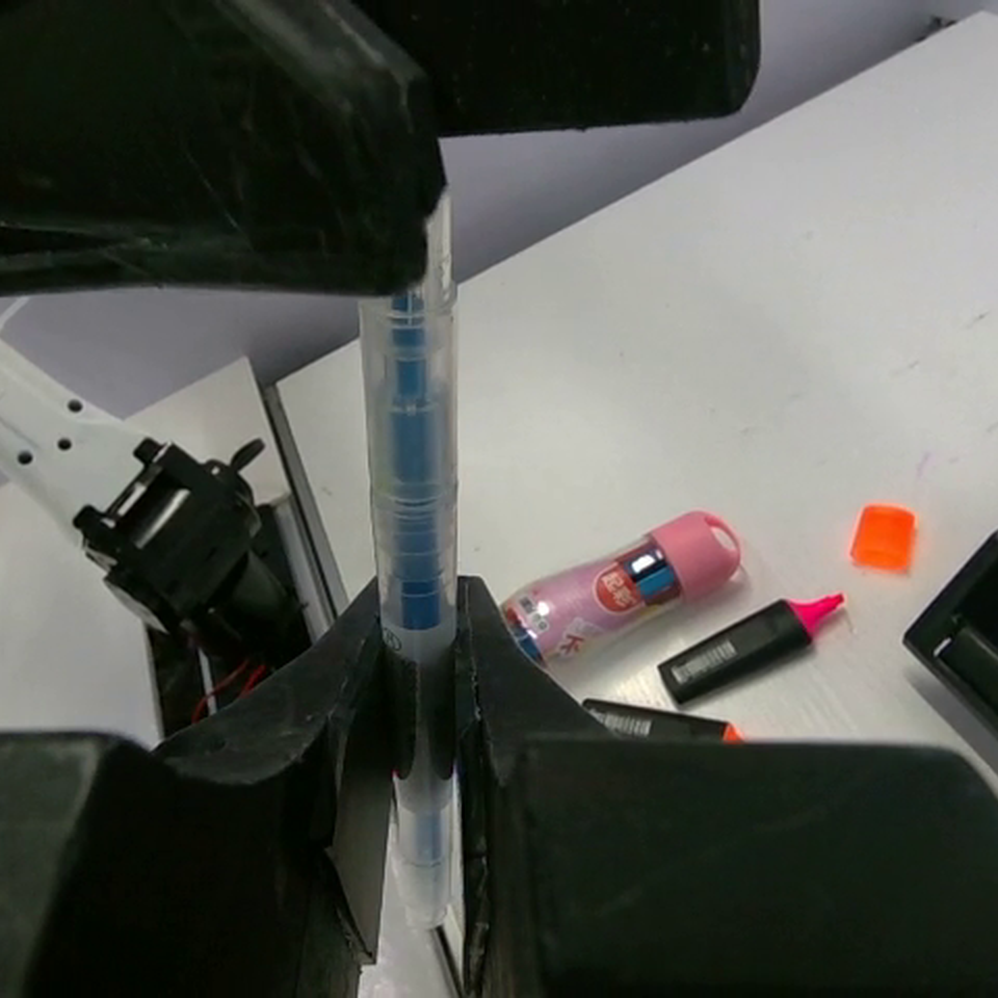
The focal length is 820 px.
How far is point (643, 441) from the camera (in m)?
0.527
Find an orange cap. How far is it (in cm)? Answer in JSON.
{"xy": [886, 531], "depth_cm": 42.1}
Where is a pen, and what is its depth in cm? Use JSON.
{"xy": [406, 327], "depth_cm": 7.8}
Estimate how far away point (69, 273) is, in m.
0.070
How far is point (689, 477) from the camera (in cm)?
49.8
